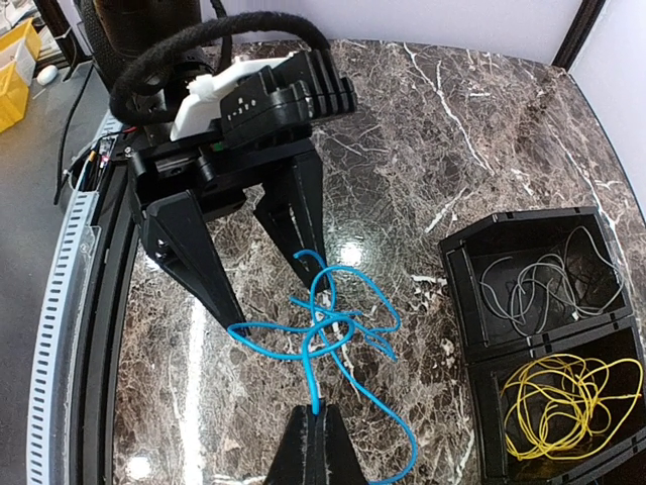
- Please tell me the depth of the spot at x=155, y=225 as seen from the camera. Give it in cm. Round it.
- 15 cm
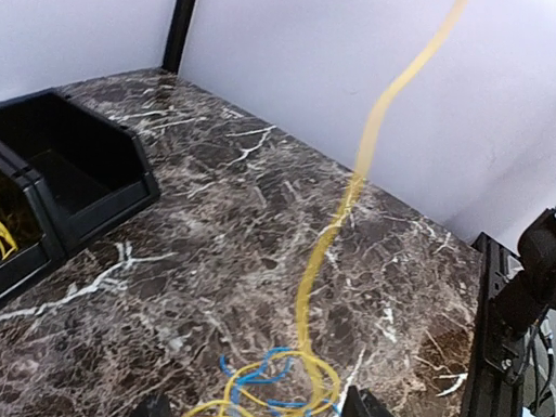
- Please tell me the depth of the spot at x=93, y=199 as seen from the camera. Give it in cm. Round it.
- 35 cm
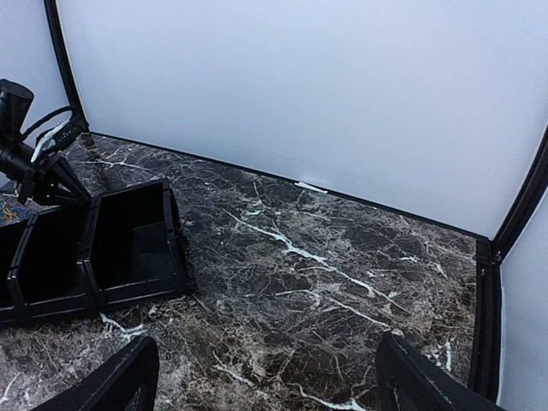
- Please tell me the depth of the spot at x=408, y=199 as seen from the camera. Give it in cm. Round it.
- 48 cm
